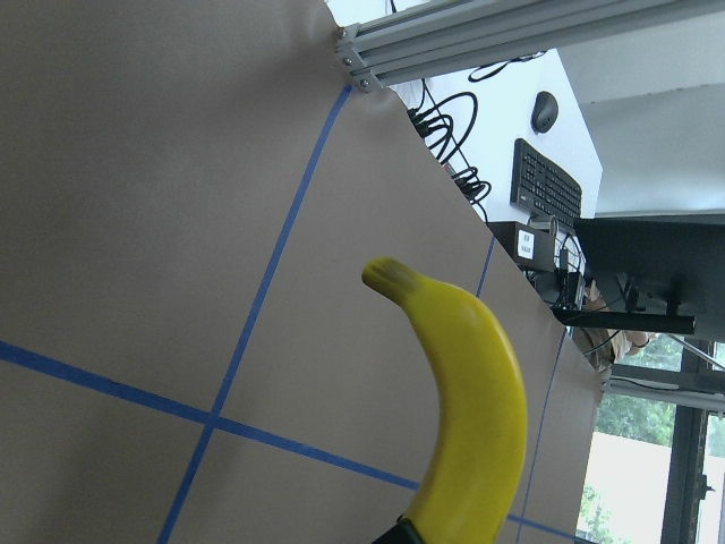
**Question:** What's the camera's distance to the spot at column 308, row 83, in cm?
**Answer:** Around 51.3 centimetres.

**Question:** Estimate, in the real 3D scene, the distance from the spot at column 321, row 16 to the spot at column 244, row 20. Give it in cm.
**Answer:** Around 10.0 centimetres, point to point.

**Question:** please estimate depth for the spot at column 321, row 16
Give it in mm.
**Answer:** Depth: 521 millimetres.

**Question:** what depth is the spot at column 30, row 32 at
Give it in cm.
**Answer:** About 32.5 centimetres.

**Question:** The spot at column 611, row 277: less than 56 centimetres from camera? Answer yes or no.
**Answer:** no

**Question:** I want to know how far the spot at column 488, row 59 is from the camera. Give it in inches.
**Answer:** Around 19.1 inches.

